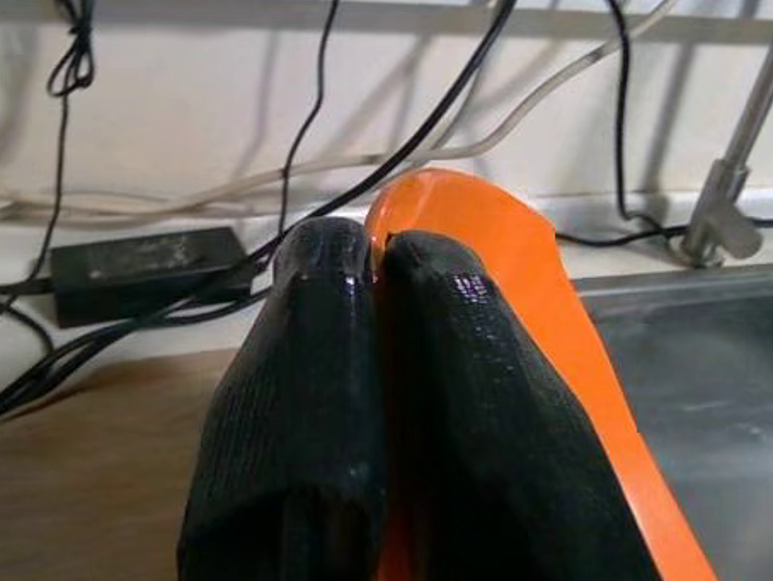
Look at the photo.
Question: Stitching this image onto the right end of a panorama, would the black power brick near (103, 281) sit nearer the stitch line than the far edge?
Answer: Yes.

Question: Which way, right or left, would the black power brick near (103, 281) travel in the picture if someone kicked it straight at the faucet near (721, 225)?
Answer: Right.

